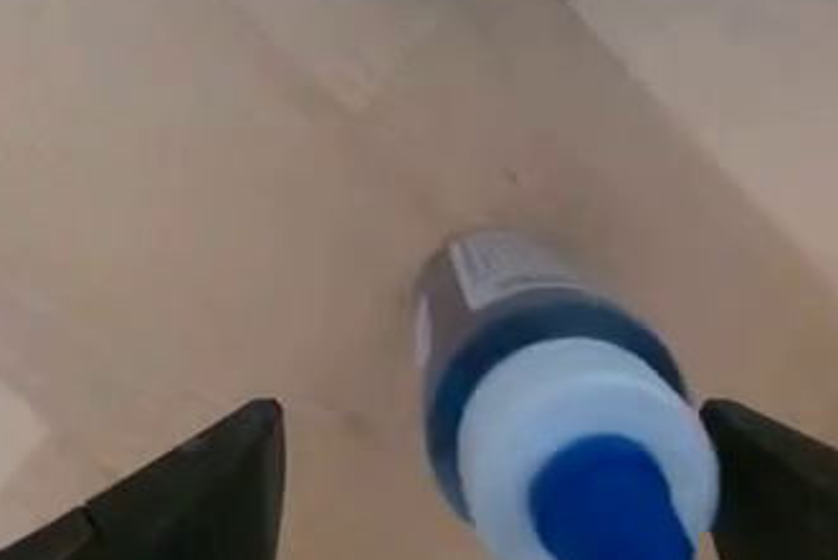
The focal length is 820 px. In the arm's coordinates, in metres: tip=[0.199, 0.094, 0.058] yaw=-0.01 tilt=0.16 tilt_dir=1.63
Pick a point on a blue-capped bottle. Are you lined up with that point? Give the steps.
Blue-capped bottle: at (555, 432)
Spot straight below the gripper: (512, 439)
Error right in the picture ≈ 0.003 m
Error up in the picture ≈ 0.010 m
Picture right, in the arm's axes = (cos(yaw), sin(yaw)) = (cos(-0.01), sin(-0.01)) = (1.000, -0.010)
Picture up, in the arm's axes = (-sin(yaw), cos(yaw)) = (0.010, 1.000)
Move = error right × picture right + error up × picture up = 0.003 × (1.000, -0.010) + 0.010 × (0.010, 1.000) = (0.003, 0.010) m
Target = tip + move = (0.199, 0.094) + (0.003, 0.010) = (0.202, 0.104) m
Distance to move = √(0.003² + 0.010²) = 0.010 m
Lined up (within 0.02 m)? 0.010 < 0.02, so yes
